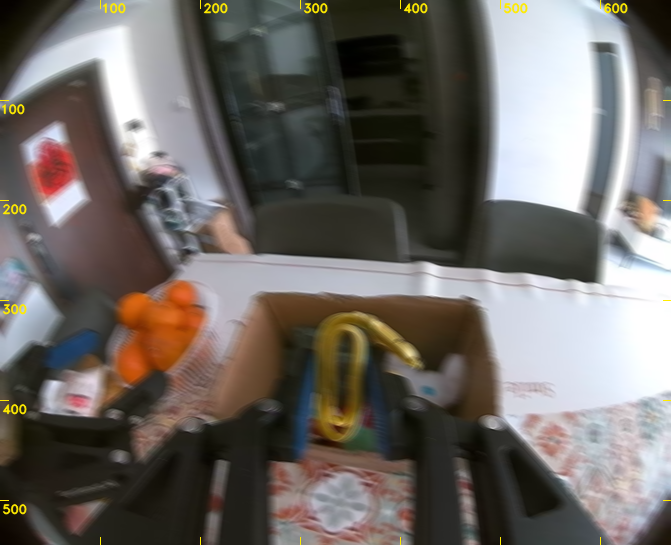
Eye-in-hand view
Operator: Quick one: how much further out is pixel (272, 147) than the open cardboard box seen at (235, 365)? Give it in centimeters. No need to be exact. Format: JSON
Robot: {"estimate_cm": 110}
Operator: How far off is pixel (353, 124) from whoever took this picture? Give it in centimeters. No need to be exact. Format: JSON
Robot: {"estimate_cm": 264}
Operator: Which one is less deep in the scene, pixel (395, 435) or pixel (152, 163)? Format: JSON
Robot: {"estimate": "pixel (395, 435)"}
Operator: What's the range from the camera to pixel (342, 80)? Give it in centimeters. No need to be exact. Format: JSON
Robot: {"estimate_cm": 246}
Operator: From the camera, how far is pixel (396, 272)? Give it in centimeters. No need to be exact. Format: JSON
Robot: {"estimate_cm": 50}
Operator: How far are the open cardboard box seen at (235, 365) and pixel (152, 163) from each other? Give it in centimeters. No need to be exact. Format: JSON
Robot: {"estimate_cm": 188}
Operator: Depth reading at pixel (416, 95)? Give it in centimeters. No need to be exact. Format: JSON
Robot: {"estimate_cm": 236}
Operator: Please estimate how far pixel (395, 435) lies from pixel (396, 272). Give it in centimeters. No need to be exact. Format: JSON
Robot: {"estimate_cm": 45}
